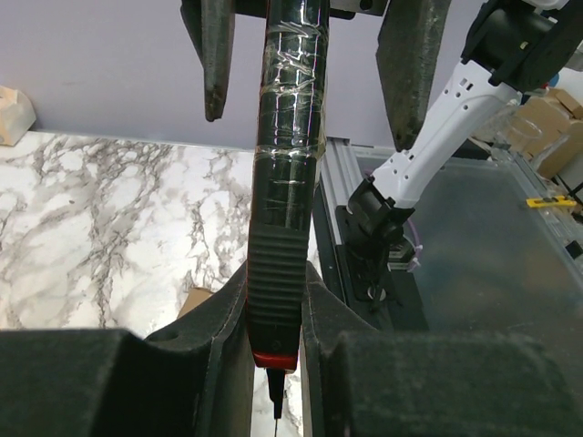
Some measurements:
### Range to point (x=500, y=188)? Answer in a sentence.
The range from the camera to point (x=500, y=188) is 83.8 cm.

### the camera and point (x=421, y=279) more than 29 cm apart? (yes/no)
yes

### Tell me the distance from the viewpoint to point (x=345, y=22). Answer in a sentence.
From where the picture was taken, point (x=345, y=22) is about 62.9 cm away.

